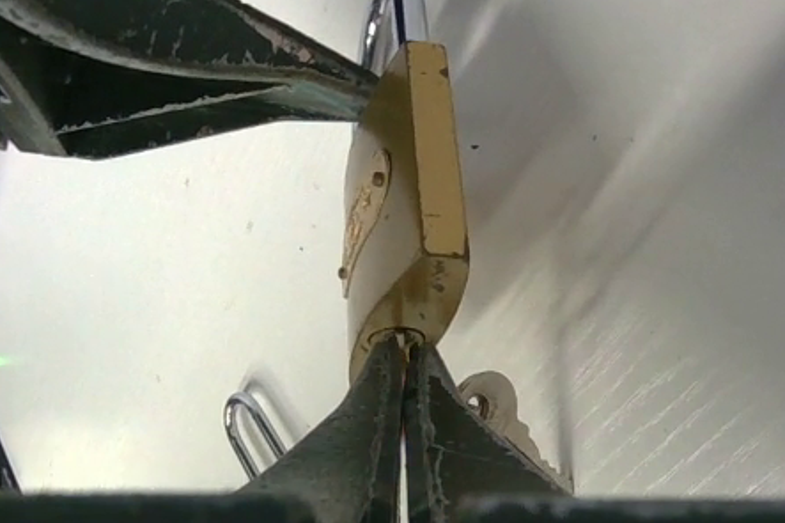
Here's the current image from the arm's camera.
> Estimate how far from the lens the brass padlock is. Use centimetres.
The brass padlock sits about 13.4 cm away.
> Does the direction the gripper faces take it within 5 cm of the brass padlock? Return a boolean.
true
